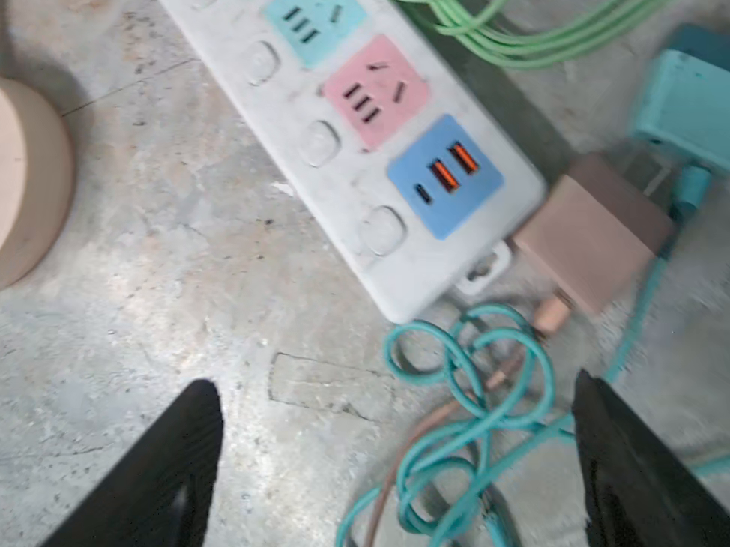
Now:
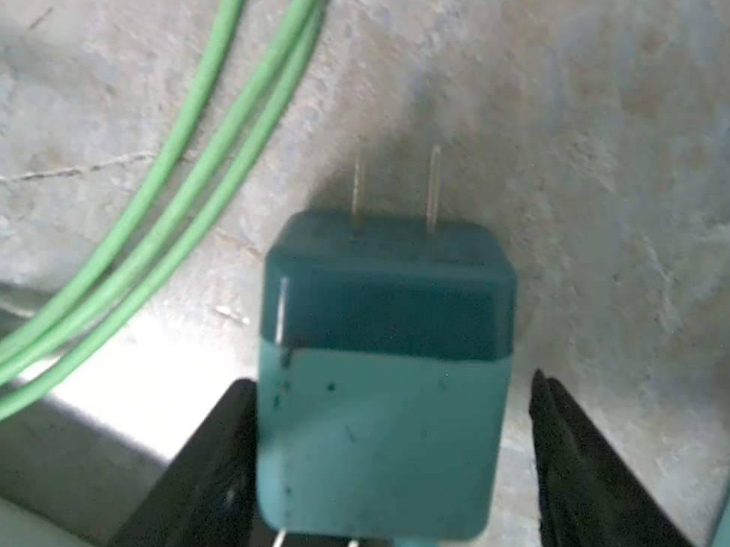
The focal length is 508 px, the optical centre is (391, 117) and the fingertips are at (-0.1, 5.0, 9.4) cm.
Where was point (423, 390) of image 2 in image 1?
out of view
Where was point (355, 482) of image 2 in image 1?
[694, 119]
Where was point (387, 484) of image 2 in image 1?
[707, 125]
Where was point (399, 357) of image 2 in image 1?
out of view
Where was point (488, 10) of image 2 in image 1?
out of view
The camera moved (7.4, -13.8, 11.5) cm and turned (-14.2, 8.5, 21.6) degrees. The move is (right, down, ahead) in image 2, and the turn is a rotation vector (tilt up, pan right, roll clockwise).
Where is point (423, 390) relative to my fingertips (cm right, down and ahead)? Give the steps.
Same point in image 1: out of view, so can't triangulate
Depth by eye: about 7.8 cm
Right of the camera: about 0.5 cm
Down from the camera: about 4.0 cm
Offset = (right, down, depth) - fingertips = (0.5, 4.0, 7.8) - (-0.1, 5.0, 9.4) = (0.6, -1.0, -1.6) cm
Between the fingers? maybe
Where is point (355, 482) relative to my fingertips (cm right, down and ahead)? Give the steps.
Same point in image 1: (694, 119)
Lens distortion: small
Without the rotation = (694, 119) rotated by (14.2, -8.5, -21.6) degrees = (571, -100)
Disparity in y = -100 - 482 = -582 px
Pixels from centre = -100 - 117 = -217 px
Depth = (focal length * move down - pixels from centre * move ahead) / disparity = (508 * (-13.8) - (-217) * 11.5) / (-582) = (-7010.4 - (-2495.5)) / (-582) = -4514.9 / (-582) = 7.8 cm
Right of the camera: about -0.6 cm
Down from the camera: about 5.2 cm
Offset = (right, down, depth) - fingertips = (-0.6, 5.2, 7.8) - (-0.1, 5.0, 9.4) = (-0.5, 0.2, -1.6) cm
Between the fingers? yes
